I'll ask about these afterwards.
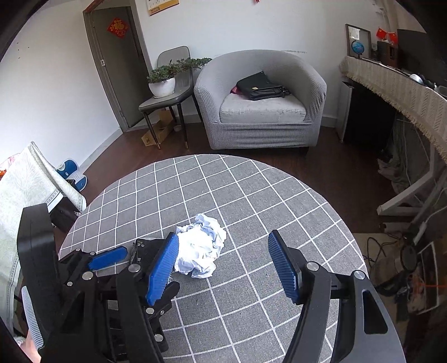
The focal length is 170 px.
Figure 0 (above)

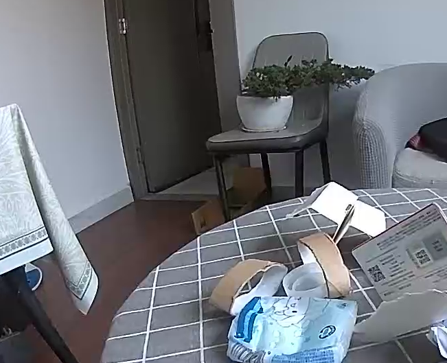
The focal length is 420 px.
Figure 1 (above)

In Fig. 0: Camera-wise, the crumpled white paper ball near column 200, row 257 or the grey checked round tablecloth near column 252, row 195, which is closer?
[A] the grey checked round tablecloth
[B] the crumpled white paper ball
B
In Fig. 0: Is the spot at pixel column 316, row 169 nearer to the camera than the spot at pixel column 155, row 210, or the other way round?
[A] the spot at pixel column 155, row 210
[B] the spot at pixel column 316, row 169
A
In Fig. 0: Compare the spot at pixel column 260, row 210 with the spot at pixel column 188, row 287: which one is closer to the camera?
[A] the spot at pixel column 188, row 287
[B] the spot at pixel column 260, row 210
A
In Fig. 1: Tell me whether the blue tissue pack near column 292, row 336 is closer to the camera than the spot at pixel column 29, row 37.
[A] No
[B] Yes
B
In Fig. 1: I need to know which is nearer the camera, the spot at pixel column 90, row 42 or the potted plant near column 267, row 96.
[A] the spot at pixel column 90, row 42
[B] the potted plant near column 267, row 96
B
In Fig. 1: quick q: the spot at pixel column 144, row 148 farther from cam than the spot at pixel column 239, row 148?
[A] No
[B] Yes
B
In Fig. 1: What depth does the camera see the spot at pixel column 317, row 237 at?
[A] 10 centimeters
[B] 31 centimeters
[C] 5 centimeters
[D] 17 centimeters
B
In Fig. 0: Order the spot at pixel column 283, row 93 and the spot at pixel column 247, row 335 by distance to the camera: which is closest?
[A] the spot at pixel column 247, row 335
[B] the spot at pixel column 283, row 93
A
